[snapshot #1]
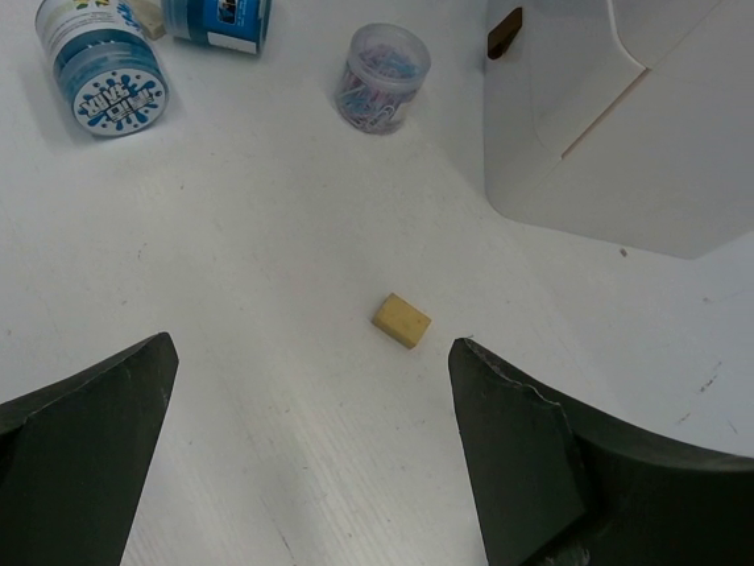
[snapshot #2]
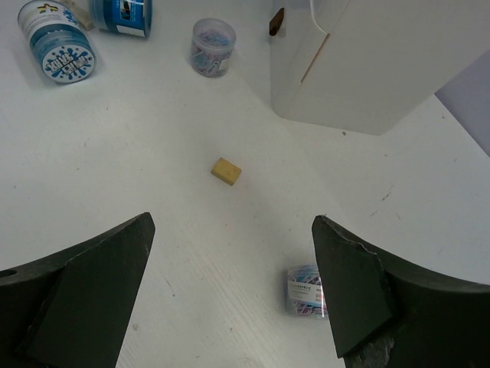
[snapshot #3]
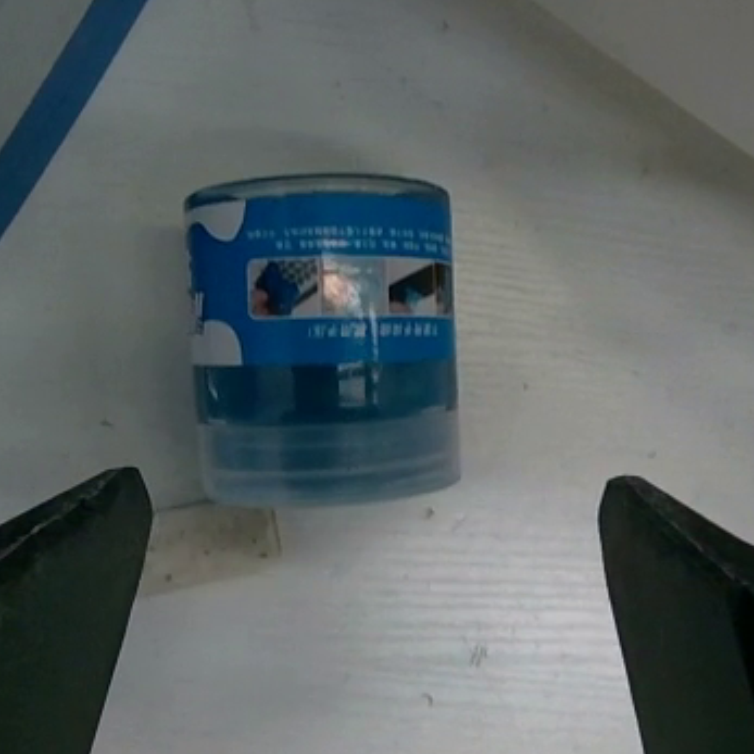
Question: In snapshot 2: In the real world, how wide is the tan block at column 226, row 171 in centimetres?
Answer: 2.5 cm.

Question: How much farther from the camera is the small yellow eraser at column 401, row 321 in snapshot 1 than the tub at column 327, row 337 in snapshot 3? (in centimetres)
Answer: 15.4 cm.

